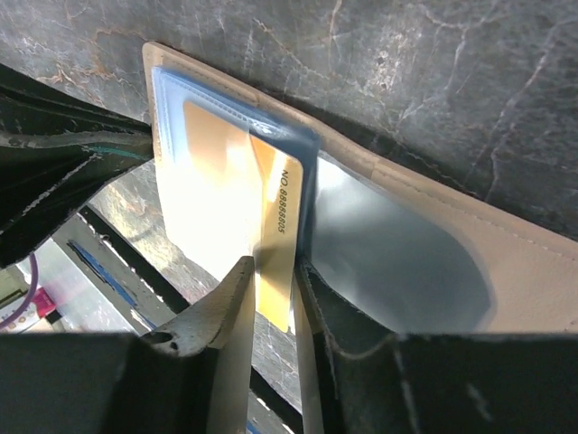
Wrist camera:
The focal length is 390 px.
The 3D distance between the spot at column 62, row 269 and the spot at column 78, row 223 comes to 18.8 centimeters.
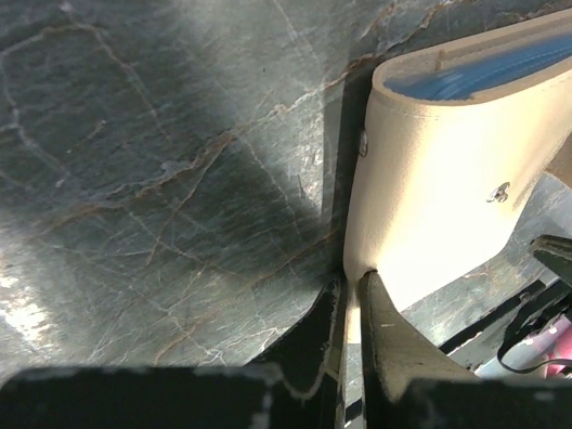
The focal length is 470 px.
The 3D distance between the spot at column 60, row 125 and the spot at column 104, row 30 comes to 1.5 centimeters.
